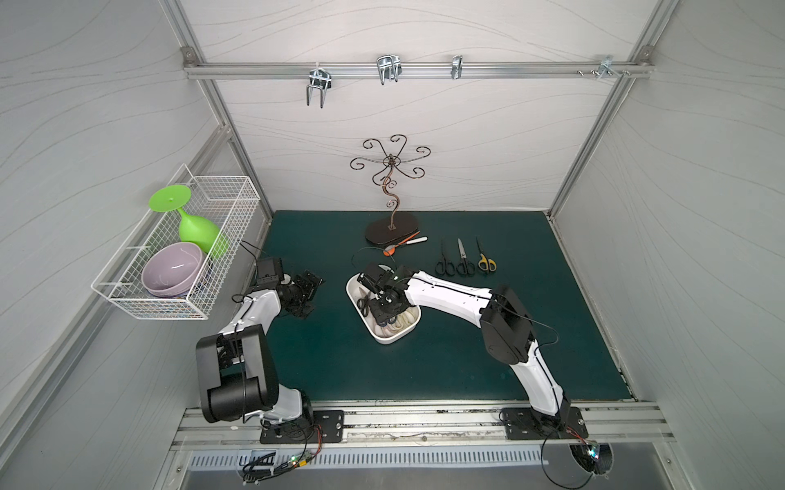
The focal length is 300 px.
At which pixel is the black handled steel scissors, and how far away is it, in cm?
(466, 267), 105.8 cm
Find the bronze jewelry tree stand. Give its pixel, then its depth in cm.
(394, 228), 116.9 cm
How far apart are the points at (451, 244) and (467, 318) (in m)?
0.59
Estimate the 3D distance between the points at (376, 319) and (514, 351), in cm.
38.0
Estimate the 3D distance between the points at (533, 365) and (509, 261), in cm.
54.6
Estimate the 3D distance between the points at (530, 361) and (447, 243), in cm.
61.4
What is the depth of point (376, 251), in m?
1.12
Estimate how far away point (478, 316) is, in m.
0.54
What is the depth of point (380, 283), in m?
0.71
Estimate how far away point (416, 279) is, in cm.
63.1
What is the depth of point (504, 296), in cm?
54.6
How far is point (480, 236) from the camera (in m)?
1.17
